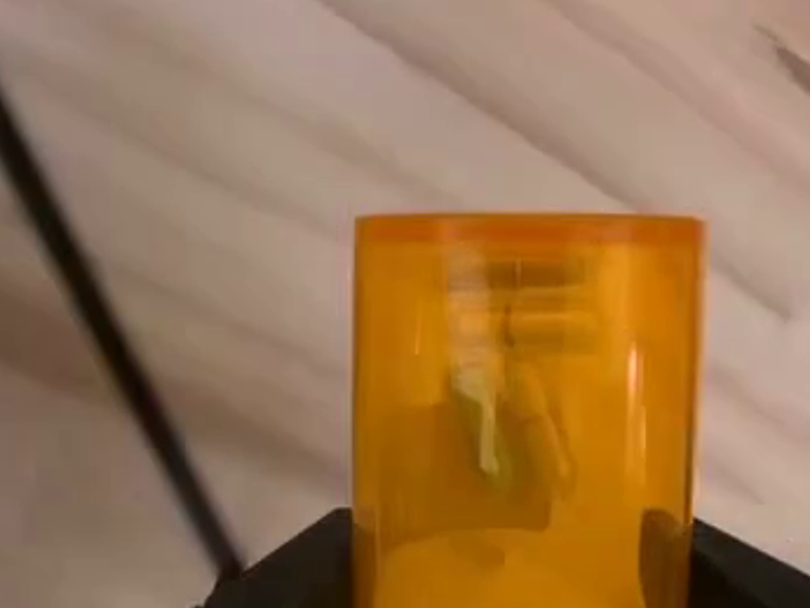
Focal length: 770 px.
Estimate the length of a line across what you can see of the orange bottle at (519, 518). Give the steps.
Actual size ≈ 4.0 cm
Edge pixels: (352, 515), (690, 522)
Size in the image = √((690 - 352)² + (522 - 515)²) = 338 px
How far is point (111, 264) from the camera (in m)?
0.229
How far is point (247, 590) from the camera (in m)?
0.078
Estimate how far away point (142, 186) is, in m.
0.219
